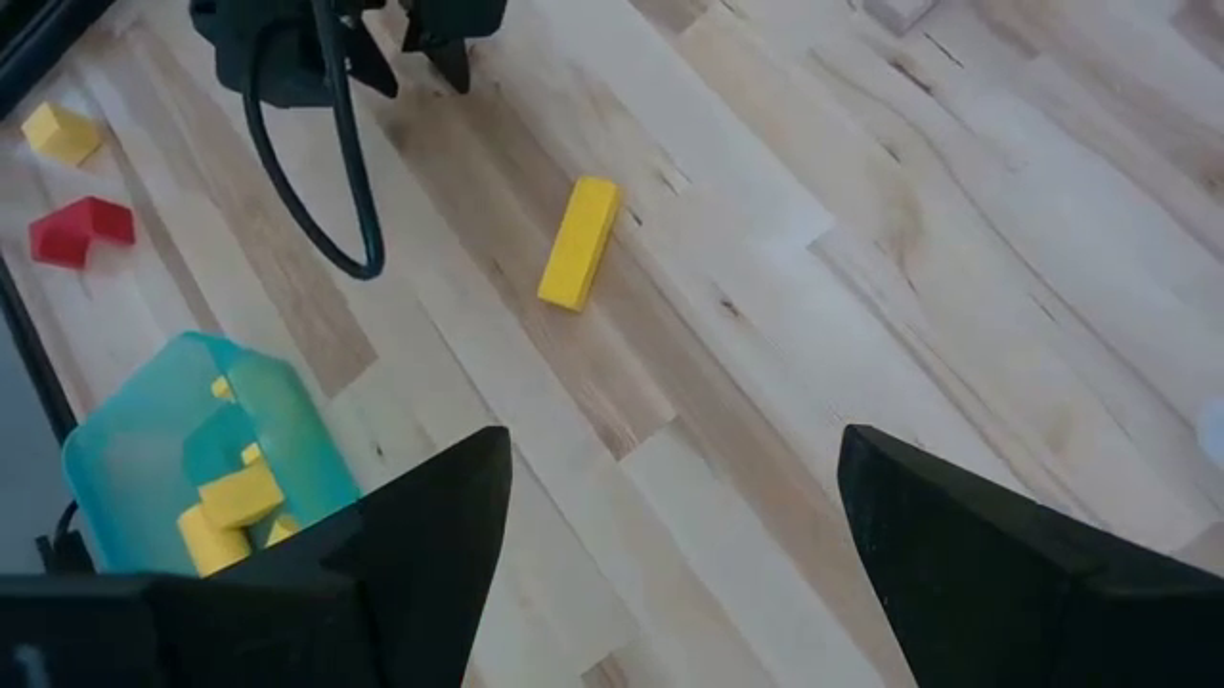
What distance separates the red block seen at (90,218) from the camera? Answer: 44.5 centimetres
I'm curious how wide the yellow block seen at (588,220) is. Answer: 2.7 centimetres
What length does the yellow block seen at (588,220) have? Answer: 7.6 centimetres
What's the distance from my viewpoint to the wood block seen at (218,547)? Answer: 38.5 centimetres
